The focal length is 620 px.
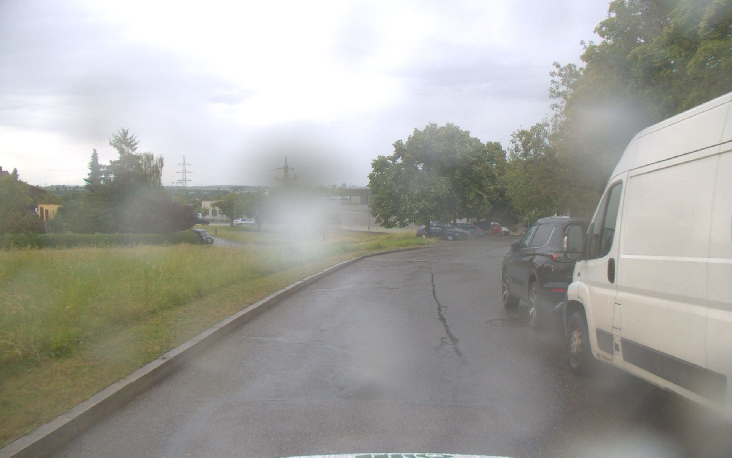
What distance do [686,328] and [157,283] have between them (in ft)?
29.2

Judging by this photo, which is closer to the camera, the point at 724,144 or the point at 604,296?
the point at 724,144

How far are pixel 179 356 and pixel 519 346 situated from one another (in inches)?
171

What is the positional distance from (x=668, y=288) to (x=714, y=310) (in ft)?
2.01

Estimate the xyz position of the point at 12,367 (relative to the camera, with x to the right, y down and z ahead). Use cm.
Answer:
(-334, 126, 572)

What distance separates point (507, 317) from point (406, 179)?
37564mm

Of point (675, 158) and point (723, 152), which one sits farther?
point (675, 158)

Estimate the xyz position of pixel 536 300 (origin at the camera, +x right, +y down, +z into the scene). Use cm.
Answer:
(259, 113, 969)

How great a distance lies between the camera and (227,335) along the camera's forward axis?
864cm

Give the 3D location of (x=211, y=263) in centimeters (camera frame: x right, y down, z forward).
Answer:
(-423, 95, 1619)

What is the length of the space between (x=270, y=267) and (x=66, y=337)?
10.5 meters

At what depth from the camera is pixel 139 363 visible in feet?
20.8

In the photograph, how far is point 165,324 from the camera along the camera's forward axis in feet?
28.3

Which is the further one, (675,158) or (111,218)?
(111,218)

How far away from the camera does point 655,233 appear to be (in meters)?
5.01

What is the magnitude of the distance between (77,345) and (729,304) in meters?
6.34

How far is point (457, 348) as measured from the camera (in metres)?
8.12

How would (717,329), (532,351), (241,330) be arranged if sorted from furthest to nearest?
(241,330) → (532,351) → (717,329)

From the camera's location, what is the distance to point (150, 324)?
28.0ft

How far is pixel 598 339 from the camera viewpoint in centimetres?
613

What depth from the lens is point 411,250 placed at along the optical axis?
34.9 metres

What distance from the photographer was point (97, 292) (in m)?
9.86

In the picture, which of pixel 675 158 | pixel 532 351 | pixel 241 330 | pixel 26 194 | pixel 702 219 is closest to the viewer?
pixel 702 219
